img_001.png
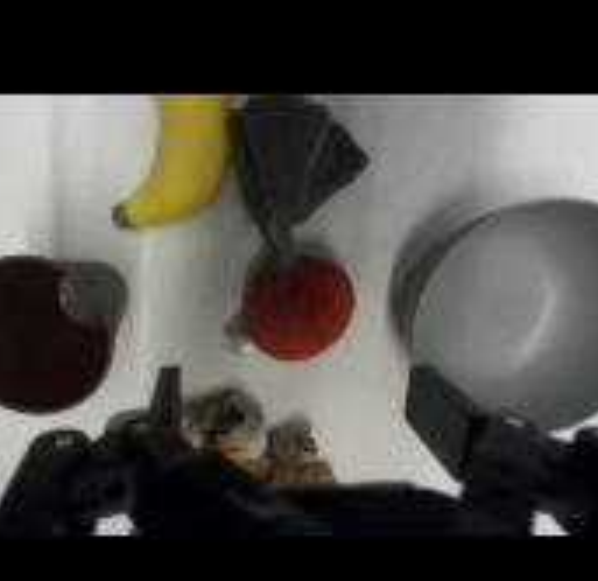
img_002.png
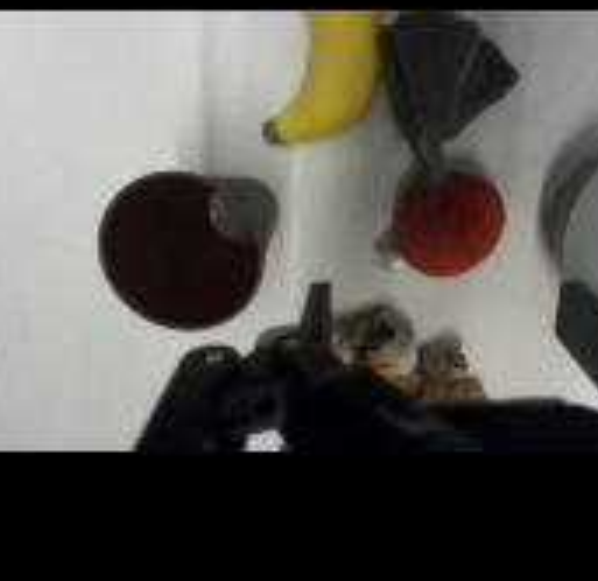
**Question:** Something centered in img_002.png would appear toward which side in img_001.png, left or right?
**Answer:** left

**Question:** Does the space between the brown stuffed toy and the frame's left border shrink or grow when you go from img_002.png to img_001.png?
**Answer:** shrink

